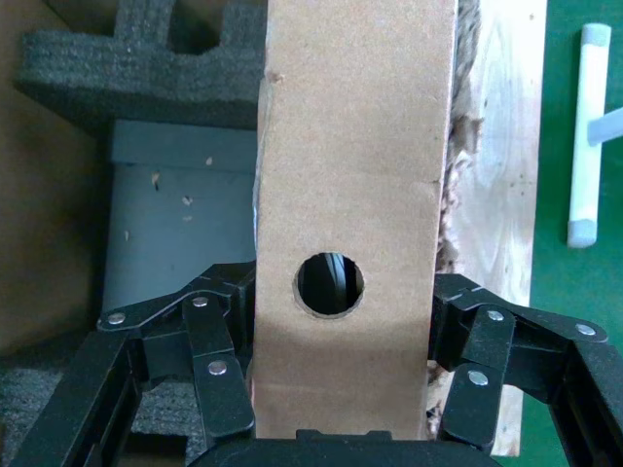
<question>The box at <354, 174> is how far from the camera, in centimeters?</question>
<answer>11.4 cm.</answer>
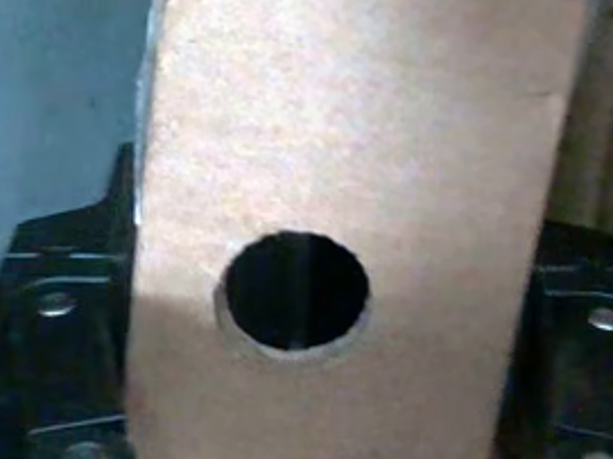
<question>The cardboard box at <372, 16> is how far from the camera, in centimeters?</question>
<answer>11.2 cm.</answer>
